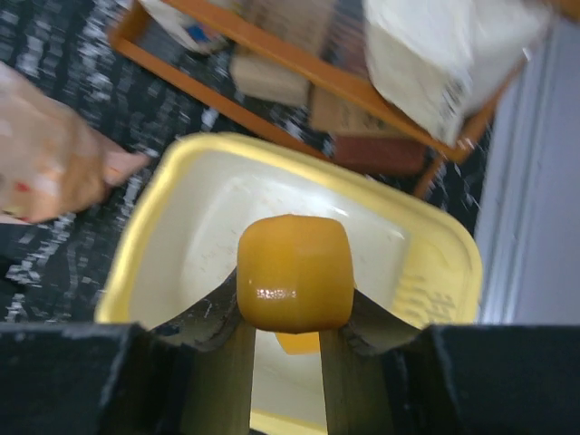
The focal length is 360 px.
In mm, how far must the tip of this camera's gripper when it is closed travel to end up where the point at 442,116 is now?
177

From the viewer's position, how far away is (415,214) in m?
0.35

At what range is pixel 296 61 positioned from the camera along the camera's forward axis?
334 mm

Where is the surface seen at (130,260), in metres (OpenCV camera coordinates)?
(-0.173, 0.042, 0.374)

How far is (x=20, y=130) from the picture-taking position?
350 millimetres

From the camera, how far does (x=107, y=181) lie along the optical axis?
488 millimetres

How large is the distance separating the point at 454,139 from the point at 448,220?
0.12 m

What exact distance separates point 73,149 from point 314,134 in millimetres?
300

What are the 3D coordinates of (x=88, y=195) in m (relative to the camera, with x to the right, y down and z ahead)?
(-0.274, -0.035, 0.469)

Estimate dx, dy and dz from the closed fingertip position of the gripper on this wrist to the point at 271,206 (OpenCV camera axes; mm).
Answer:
(-28, -40, 328)

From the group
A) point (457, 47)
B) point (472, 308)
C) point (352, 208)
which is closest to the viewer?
point (457, 47)

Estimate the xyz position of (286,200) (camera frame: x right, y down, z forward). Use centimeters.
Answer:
(-0.9, -2.8, 47.5)

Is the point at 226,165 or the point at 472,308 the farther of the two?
the point at 226,165

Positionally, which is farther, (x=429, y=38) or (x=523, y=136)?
(x=523, y=136)

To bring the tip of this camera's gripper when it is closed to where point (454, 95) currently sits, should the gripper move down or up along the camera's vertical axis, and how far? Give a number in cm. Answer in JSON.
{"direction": "up", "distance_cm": 9.9}

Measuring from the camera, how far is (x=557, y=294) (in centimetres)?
41.0

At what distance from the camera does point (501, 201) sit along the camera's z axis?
1.498ft

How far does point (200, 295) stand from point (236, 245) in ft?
0.27

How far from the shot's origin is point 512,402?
0.03 meters

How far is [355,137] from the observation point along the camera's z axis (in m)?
0.40

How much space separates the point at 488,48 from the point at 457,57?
0.73 inches

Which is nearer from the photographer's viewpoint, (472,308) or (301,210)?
(472,308)

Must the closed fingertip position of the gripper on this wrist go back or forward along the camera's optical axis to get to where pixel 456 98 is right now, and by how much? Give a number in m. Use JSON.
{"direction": "forward", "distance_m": 0.076}

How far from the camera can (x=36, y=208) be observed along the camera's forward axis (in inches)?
17.04

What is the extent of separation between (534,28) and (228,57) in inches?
16.25

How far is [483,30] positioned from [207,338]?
222 millimetres

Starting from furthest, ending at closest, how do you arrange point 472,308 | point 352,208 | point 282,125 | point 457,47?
point 282,125 > point 352,208 > point 472,308 > point 457,47
